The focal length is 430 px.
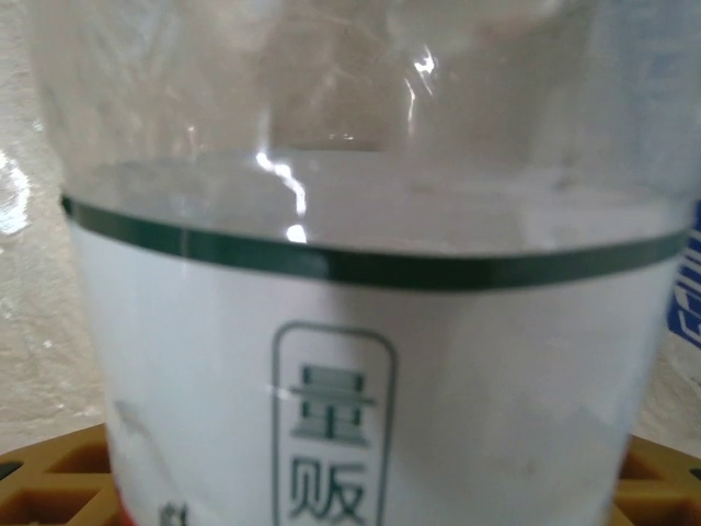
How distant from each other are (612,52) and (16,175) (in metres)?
0.12

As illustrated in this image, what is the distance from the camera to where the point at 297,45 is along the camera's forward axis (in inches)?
2.95

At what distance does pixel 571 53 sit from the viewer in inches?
3.23

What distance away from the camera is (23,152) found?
7.6 cm

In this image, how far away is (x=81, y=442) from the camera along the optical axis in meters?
0.07

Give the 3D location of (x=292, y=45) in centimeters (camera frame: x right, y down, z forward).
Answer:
(-1.0, -3.7, 7.5)

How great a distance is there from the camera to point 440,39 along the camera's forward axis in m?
0.08

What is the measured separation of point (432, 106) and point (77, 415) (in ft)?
0.34

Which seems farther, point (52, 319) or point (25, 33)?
point (52, 319)

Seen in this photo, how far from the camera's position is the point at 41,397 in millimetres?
96

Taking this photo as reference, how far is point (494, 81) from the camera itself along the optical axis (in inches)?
3.23

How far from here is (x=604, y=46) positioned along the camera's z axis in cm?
8.3

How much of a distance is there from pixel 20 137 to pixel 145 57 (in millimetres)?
27

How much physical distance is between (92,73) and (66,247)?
3.3 cm

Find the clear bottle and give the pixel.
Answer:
[351,362]

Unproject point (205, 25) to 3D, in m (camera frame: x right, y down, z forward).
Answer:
(-0.024, -0.039, 0.072)
